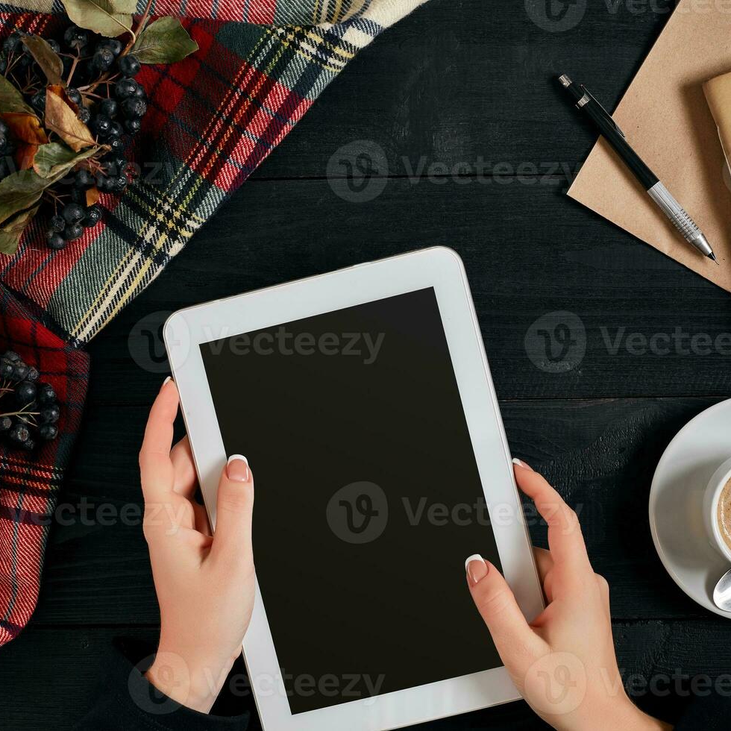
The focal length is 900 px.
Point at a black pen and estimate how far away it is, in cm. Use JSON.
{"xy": [639, 169], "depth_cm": 51.5}
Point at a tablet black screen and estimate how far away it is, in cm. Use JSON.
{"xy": [359, 499], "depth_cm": 47.5}
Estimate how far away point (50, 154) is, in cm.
46.1
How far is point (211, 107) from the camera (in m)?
0.51
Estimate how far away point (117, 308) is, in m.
0.52
